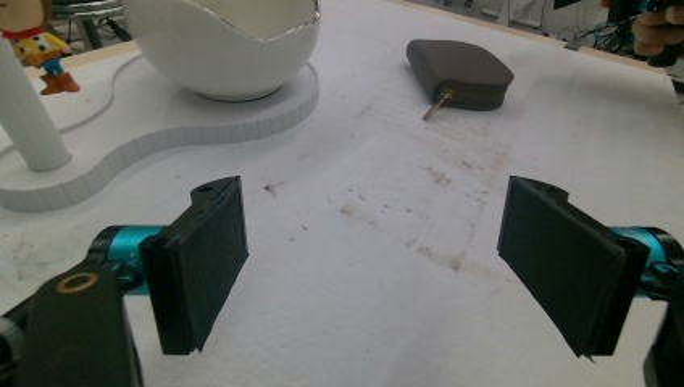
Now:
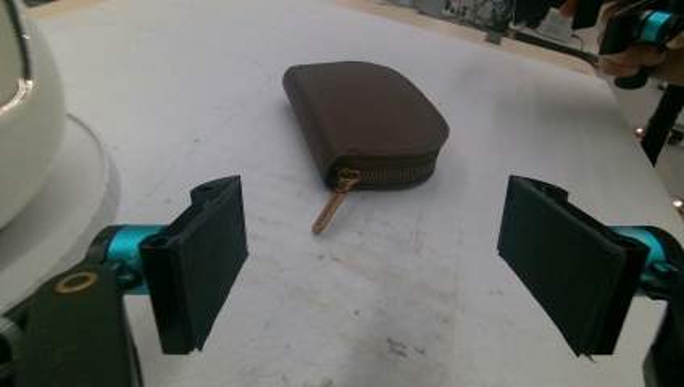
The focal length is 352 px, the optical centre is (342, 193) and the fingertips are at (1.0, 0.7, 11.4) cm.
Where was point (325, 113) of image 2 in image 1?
[434, 60]
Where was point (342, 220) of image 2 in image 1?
[440, 117]
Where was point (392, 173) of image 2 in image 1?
[474, 95]
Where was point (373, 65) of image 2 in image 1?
[467, 43]
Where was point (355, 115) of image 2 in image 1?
[453, 63]
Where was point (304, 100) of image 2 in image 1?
[421, 56]
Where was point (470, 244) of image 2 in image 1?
[520, 138]
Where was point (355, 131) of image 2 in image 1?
[453, 70]
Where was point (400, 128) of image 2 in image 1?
[482, 72]
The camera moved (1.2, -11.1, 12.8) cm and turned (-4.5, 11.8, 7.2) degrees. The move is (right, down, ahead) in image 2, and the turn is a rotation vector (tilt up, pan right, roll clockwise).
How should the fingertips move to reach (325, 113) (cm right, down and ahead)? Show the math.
Same point in image 1: (434, 60)
Lens distortion: small
Without the rotation = (434, 60) rotated by (4.5, -11.8, -7.2) degrees = (342, 25)
Disparity in y = 25 - 113 = -88 px
Pixels from centre = 25 - 193 = -168 px
Depth = (focal length * move down - pixels from centre * move ahead) / disparity = (352 * (-11.1) - (-168) * 12.8) / (-88) = (-3907.2 - (-2150.4)) / (-88) = -1756.8 / (-88) = 20.0 cm
Right of the camera = (x - centre x) * depth / focal length = (325 - 342) * 20.0 / 352 = -1.0 cm
Down from the camera = (y - centre y) * depth / focal length = (113 - 193) * 20.0 / 352 = -4.5 cm
From the fingertips = (right, down, depth) - fingertips = (-1.0, -4.5, 20.0) - (1.0, 0.7, 11.4) = (-2.0, -5.2, 8.6) cm
Between the fingers? no
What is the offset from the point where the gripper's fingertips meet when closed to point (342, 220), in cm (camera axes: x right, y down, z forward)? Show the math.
Same point in image 1: (440, 117)
Lens distortion: small
Without the rotation = (440, 117) rotated by (4.5, -11.8, -7.2) degrees = (355, 83)
Disparity in y = 83 - 220 = -137 px
Pixels from centre = 83 - 193 = -110 px
Depth = (focal length * move down - pixels from centre * move ahead) / disparity = (352 * (-11.1) - (-110) * 12.8) / (-137) = (-3907.2 - (-1408)) / (-137) = -2499.2 / (-137) = 18.2 cm
Right of the camera = (x - centre x) * depth / focal length = (342 - 342) * 18.2 / 352 = 0.0 cm
Down from the camera = (y - centre y) * depth / focal length = (220 - 193) * 18.2 / 352 = 1.4 cm
From the fingertips = (right, down, depth) - fingertips = (0.0, 1.4, 18.2) - (1.0, 0.7, 11.4) = (-1.0, 0.7, 6.8) cm
Between the fingers? no
